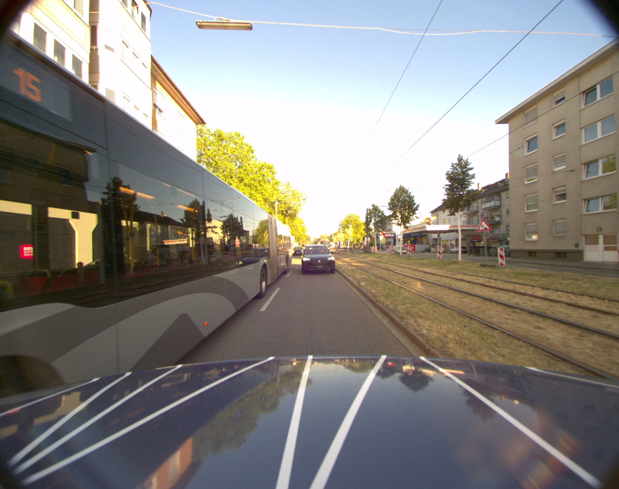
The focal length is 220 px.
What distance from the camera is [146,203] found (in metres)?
4.25

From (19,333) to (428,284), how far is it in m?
9.59

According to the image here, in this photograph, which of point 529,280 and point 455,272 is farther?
point 455,272

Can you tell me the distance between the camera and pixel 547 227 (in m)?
18.9

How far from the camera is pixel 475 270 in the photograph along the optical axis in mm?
12290

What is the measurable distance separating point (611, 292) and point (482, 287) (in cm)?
321

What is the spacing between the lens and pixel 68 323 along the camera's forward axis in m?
1.43

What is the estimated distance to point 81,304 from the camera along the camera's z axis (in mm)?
1523

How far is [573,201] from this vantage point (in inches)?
670

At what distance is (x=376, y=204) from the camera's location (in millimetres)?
34982

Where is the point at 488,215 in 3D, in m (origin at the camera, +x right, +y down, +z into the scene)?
(34.41, -6.00, 42.05)

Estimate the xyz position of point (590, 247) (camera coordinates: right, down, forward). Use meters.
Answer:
(20.74, 0.06, 16.12)

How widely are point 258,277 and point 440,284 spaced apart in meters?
7.13

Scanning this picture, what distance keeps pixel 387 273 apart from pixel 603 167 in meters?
19.8

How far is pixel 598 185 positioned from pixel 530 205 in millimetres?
4991

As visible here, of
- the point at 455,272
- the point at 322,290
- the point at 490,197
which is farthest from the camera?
the point at 490,197

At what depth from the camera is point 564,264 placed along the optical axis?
15657 millimetres

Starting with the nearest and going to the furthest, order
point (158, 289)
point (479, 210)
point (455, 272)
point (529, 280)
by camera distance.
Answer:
point (158, 289), point (529, 280), point (455, 272), point (479, 210)

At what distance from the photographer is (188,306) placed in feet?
9.02

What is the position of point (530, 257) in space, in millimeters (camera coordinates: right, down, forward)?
(20668, 957, 20487)

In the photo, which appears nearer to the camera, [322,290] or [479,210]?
[322,290]

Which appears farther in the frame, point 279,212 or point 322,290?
point 279,212

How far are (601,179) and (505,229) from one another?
29.0m
